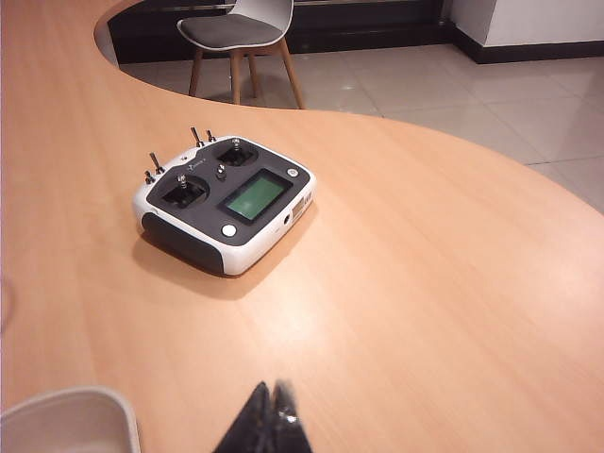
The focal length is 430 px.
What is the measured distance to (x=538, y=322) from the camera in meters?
0.400

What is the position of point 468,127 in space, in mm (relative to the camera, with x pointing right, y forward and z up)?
(851, 2276, 514)

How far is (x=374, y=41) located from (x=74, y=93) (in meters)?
2.770

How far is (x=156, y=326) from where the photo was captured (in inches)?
15.45

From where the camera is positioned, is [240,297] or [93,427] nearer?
[93,427]

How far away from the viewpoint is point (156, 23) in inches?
110.20

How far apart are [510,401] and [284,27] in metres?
1.933

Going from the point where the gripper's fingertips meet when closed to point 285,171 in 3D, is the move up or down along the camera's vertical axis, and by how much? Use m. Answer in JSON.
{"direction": "up", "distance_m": 0.100}

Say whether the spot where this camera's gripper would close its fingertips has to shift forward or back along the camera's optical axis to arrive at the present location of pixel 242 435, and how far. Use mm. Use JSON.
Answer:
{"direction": "back", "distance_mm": 18}

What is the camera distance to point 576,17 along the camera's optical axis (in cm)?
285.0

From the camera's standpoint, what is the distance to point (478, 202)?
21.02 inches

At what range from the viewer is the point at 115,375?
0.356 m

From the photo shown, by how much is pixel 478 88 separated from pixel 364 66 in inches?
29.40

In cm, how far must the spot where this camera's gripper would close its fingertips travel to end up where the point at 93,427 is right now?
27.2

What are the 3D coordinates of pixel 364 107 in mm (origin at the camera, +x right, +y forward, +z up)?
(326, 2451, 673)

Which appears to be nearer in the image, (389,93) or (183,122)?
(183,122)

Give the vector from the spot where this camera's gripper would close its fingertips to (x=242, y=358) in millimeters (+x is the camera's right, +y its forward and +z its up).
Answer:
(-47, 273, -77)

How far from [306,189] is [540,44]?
314.4 centimetres

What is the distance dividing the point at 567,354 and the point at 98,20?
46.69 inches

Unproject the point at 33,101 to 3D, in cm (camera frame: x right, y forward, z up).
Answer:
(-46.2, 72.5, 20.8)

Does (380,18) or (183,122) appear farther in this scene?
(380,18)

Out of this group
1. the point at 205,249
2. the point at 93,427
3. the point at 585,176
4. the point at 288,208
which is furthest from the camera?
the point at 585,176

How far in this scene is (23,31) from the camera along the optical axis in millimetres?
992

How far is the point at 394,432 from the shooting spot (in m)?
0.324

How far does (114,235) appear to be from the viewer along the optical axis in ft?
1.584

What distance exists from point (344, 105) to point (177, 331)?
224.9 cm

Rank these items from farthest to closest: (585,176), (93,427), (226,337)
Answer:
(585,176), (226,337), (93,427)
